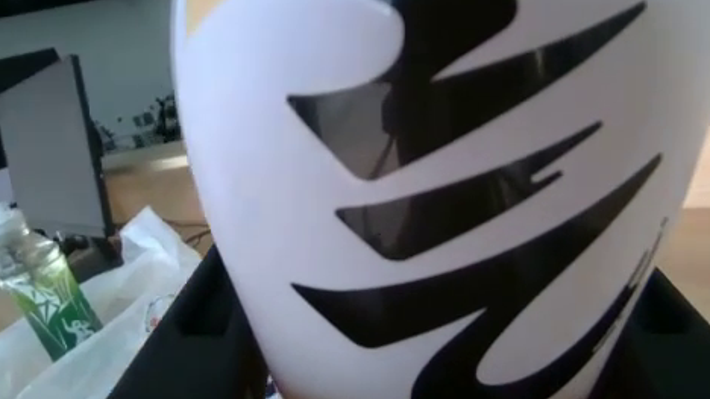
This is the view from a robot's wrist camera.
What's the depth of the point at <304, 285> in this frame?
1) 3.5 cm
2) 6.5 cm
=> 2
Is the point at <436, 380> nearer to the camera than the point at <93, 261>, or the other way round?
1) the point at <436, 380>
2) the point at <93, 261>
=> 1
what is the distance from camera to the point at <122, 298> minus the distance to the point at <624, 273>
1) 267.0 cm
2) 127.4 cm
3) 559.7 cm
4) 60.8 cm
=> 4
